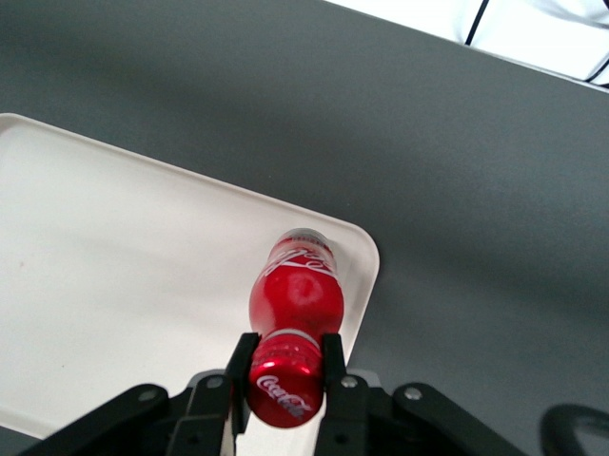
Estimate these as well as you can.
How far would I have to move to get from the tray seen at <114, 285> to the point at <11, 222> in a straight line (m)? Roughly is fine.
That's roughly 0.11m.
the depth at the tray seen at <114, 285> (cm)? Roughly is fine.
I'd estimate 34cm.
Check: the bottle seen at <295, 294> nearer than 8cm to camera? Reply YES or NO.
NO.
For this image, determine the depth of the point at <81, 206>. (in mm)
338mm, roughly.
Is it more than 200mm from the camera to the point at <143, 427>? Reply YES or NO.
NO.
